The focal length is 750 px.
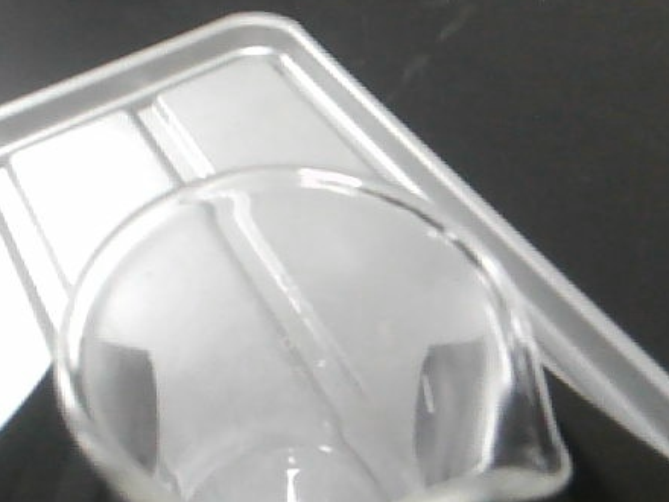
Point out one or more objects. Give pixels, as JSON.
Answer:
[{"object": "clear glass beaker", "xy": [304, 364]}]

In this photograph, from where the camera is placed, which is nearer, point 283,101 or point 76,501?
point 76,501

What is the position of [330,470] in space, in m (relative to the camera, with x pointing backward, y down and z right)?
(-0.160, 0.045, -0.001)

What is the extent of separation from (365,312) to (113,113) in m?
0.087

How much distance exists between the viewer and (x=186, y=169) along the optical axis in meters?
0.191

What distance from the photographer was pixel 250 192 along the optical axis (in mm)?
152

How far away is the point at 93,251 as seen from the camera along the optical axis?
0.168 meters

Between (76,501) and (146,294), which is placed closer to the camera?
(76,501)

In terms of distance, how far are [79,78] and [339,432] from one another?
11.9 centimetres

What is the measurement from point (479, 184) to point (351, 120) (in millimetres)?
38

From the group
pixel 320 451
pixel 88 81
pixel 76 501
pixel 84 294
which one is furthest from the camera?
pixel 88 81

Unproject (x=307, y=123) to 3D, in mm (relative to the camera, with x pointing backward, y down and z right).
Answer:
(-200, -34, -7)

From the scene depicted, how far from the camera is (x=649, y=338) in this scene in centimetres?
16.3

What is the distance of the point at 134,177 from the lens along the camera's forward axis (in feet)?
0.618

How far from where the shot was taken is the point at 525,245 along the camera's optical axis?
0.571 feet

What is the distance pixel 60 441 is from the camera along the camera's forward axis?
8.3 centimetres

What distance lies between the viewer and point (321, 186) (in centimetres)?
11.9

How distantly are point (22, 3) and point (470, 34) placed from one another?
144 mm
